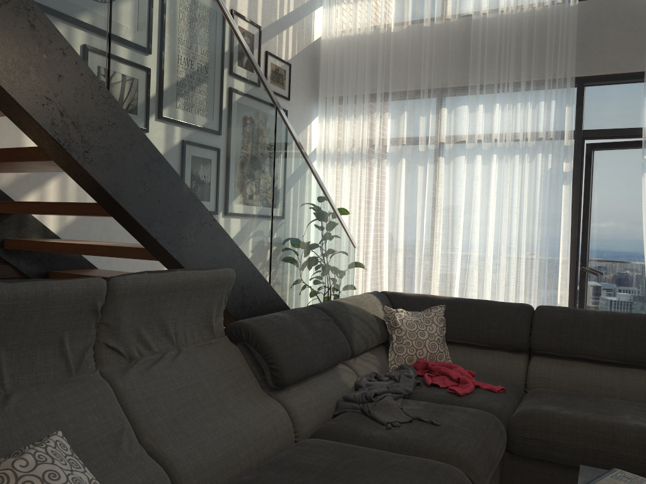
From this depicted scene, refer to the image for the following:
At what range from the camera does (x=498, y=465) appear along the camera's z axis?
2373 mm

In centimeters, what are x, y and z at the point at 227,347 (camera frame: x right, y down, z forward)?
(-37, 41, 217)

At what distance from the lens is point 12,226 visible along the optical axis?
2.79 metres

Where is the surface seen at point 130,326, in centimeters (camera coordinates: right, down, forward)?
(-61, 27, 178)

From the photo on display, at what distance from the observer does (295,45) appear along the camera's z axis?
5186 millimetres

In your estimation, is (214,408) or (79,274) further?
(79,274)

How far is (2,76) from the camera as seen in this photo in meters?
1.50

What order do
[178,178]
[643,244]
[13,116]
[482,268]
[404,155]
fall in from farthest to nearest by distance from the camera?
1. [404,155]
2. [482,268]
3. [643,244]
4. [178,178]
5. [13,116]

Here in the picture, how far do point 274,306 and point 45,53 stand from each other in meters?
1.56

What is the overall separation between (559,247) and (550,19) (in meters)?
1.86

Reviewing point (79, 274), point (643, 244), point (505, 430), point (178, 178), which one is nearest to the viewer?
point (178, 178)

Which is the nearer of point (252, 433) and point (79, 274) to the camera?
point (252, 433)

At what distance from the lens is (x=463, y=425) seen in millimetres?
2157

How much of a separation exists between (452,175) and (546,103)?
95 cm

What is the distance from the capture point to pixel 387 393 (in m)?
2.43

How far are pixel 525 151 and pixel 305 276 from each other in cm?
260

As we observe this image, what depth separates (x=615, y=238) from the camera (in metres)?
4.72

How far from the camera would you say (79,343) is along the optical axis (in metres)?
1.63

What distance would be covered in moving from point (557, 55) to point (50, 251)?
4.11 meters

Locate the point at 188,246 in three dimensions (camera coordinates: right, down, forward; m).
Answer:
(-0.53, 0.02, 2.19)

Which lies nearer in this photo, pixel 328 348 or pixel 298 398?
pixel 298 398

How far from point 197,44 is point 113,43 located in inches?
17.4

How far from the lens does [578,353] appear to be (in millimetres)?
2917
